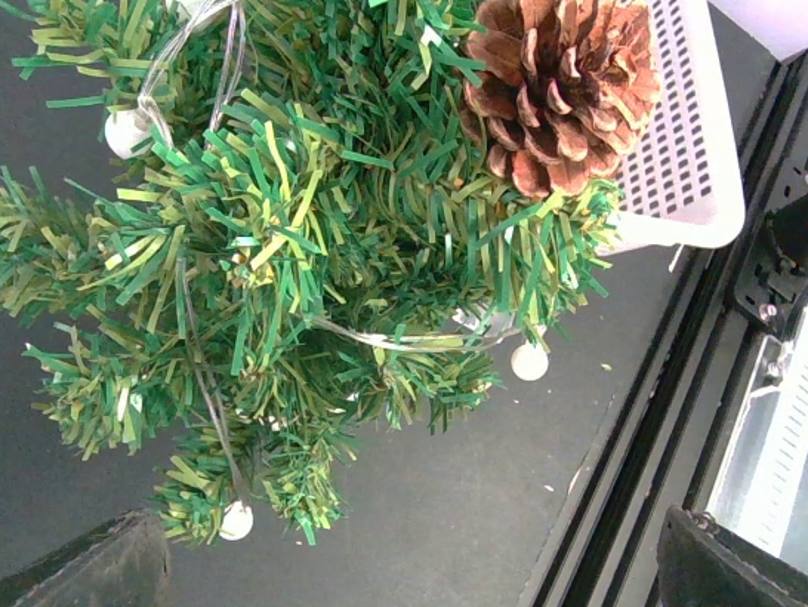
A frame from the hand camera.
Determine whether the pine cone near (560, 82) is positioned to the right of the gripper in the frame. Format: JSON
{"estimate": true}
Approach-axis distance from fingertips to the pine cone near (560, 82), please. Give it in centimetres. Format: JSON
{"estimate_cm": 5.4}
